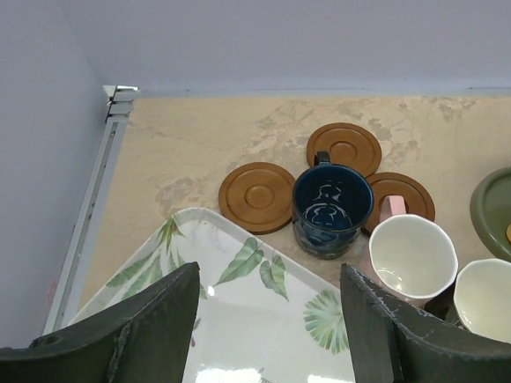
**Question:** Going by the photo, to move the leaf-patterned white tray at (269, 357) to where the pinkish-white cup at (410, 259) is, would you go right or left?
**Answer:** Right.

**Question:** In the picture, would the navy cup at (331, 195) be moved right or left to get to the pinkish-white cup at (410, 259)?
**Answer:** Right.

